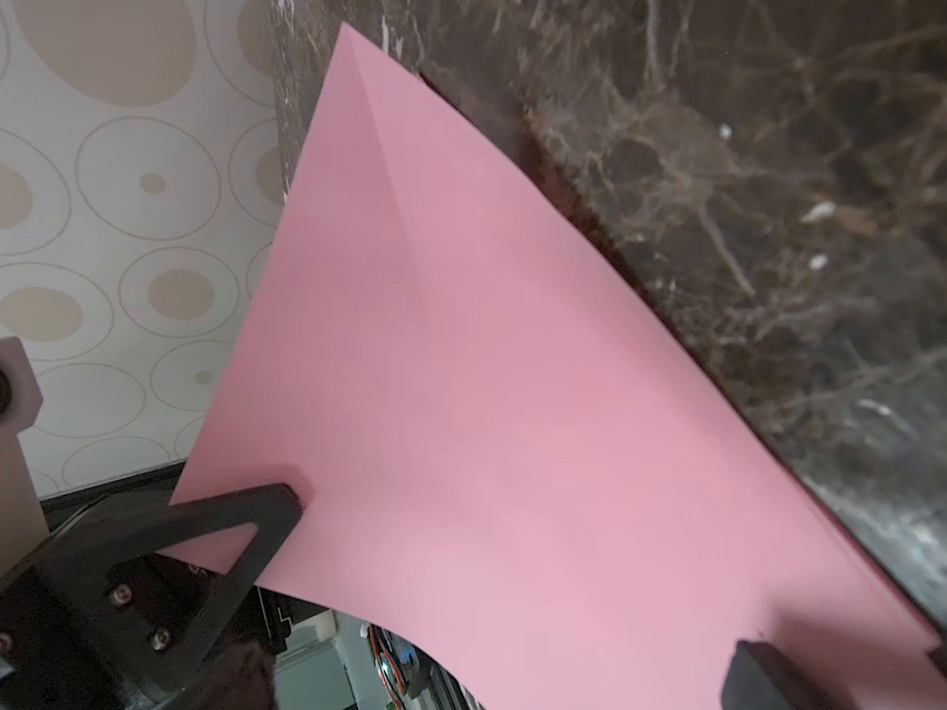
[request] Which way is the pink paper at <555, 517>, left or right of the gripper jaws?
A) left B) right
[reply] B
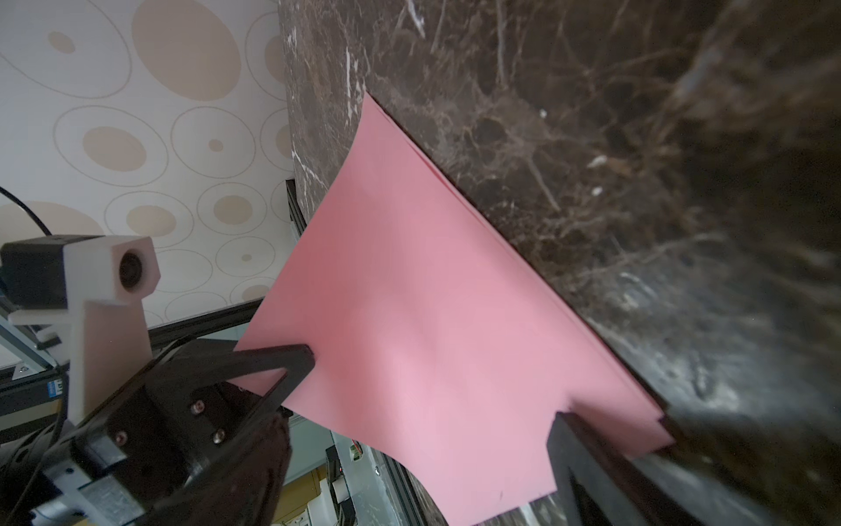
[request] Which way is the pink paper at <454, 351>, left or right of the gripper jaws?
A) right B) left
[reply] A
